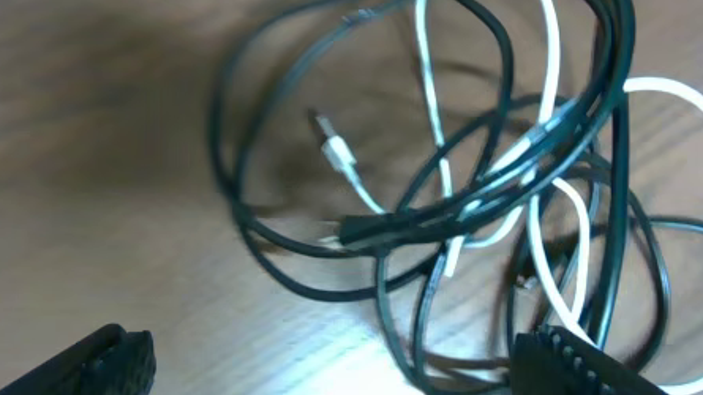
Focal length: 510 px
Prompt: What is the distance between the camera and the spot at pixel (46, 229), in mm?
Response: 222

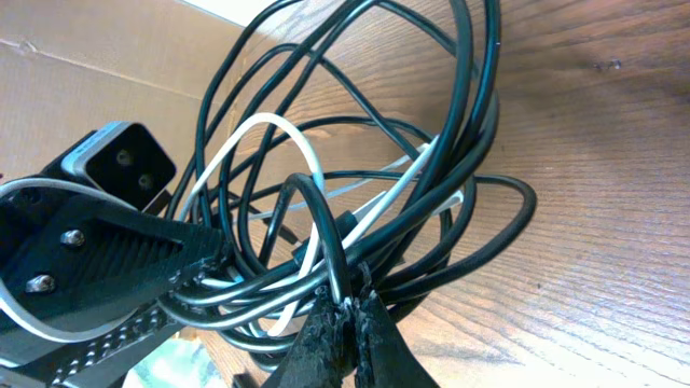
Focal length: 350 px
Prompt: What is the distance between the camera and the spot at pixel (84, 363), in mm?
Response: 131

